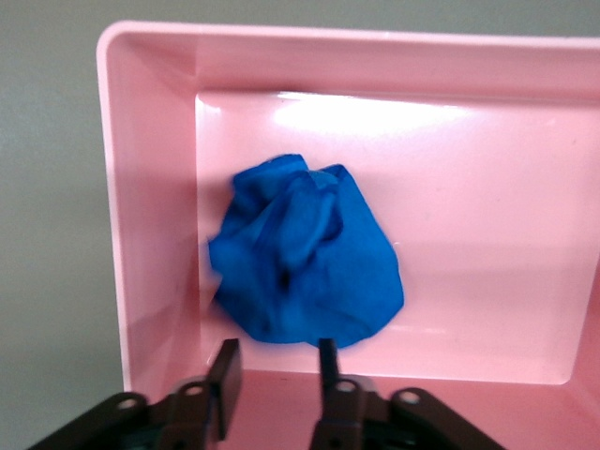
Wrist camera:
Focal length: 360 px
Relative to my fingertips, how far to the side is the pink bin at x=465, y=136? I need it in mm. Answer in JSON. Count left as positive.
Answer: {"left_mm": -126}
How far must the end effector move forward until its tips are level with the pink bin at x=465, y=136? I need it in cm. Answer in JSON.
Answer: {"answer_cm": 10.0}
